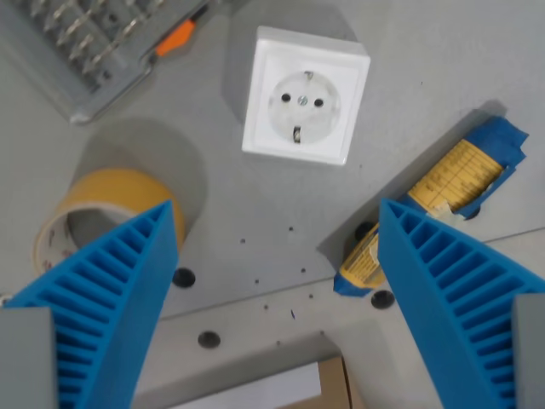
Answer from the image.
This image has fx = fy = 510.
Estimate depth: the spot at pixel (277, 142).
Around 29 cm.

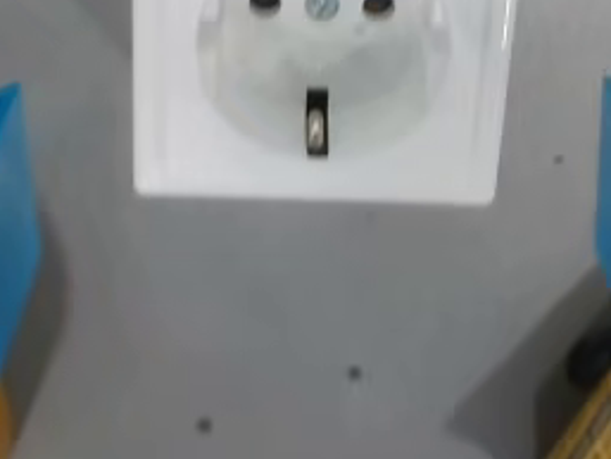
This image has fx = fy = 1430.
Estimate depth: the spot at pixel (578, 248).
Around 30 cm.

